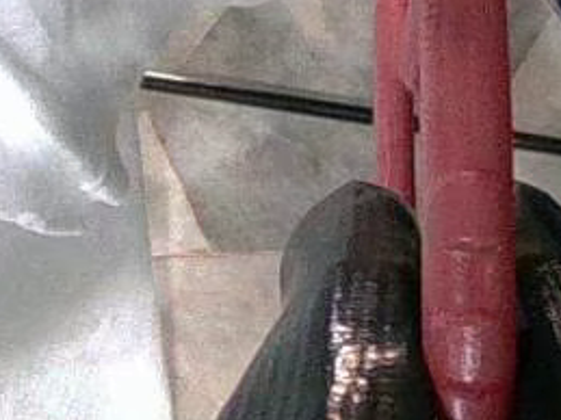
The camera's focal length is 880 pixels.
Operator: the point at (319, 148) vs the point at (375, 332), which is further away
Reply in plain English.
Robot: Of the point at (319, 148) and the point at (375, 332), the one farther from the camera is the point at (319, 148).
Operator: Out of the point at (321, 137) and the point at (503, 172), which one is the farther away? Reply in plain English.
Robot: Comparing the point at (503, 172) and the point at (321, 137), the more distant object is the point at (321, 137).
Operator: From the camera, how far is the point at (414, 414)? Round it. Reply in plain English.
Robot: The image puts the point at (414, 414) at a depth of 6 centimetres.
